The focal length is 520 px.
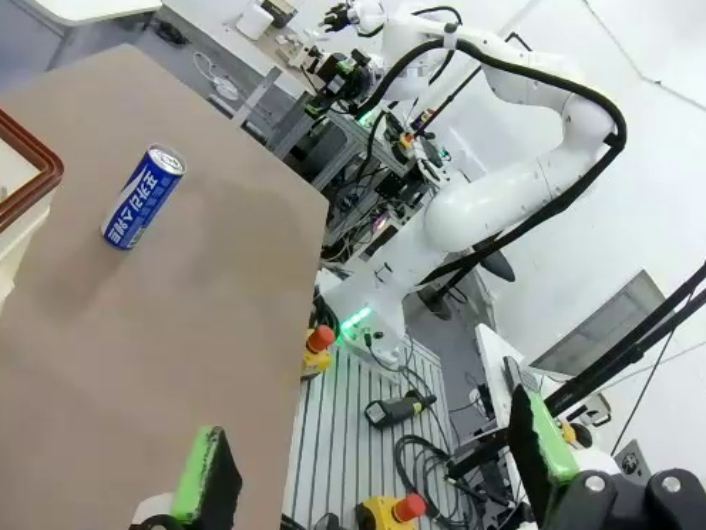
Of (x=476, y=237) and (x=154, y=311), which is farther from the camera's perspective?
(x=476, y=237)

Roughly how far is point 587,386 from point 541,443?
786 mm

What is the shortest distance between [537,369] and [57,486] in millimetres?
1104

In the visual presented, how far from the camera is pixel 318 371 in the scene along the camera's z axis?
35.86 inches

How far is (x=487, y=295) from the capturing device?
14.310ft

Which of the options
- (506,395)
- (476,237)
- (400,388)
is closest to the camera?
(476,237)

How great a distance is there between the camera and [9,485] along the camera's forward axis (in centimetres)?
32.0

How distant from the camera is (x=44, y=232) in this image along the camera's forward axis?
0.520 meters

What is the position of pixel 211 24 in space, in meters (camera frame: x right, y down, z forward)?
(-1.206, -2.061, 3.995)

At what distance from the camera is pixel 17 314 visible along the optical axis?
43.0 cm

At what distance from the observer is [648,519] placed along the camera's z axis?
8.5 centimetres

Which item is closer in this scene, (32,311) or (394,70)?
(32,311)

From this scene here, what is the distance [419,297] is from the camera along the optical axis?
148.67 inches

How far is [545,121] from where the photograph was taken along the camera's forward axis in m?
4.153

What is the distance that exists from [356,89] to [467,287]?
11.551 ft

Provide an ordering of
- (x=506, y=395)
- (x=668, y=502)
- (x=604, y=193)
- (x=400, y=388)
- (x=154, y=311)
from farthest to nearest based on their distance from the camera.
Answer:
(x=604, y=193), (x=506, y=395), (x=400, y=388), (x=154, y=311), (x=668, y=502)

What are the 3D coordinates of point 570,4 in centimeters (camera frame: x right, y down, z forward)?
(186.9, -225.7, 381.1)

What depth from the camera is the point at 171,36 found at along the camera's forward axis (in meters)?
3.787

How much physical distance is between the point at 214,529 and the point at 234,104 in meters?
3.910

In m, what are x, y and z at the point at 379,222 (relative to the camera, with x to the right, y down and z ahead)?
(0.157, -0.251, 3.073)

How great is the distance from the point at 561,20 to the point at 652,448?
11.463 feet

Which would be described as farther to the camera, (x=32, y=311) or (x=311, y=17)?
(x=311, y=17)

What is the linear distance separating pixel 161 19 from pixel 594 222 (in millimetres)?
3856
